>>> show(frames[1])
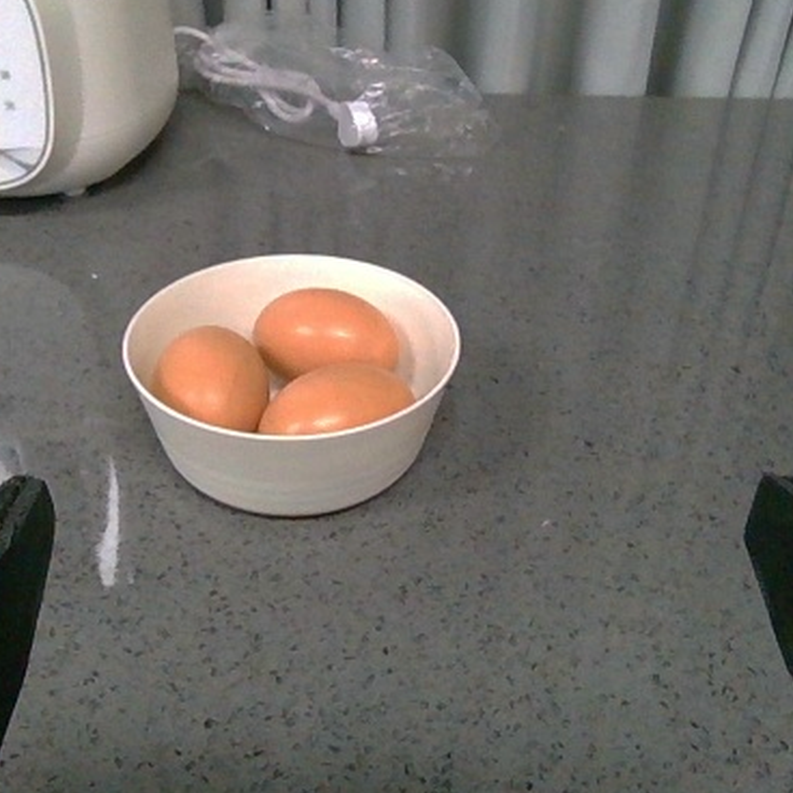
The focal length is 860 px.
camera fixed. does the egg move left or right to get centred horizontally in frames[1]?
right
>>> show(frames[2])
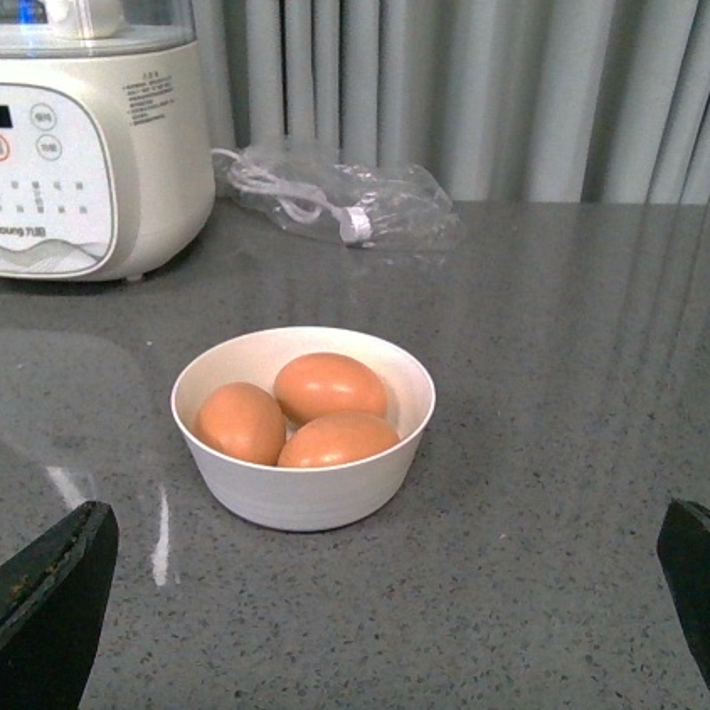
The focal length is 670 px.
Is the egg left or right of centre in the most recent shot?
left
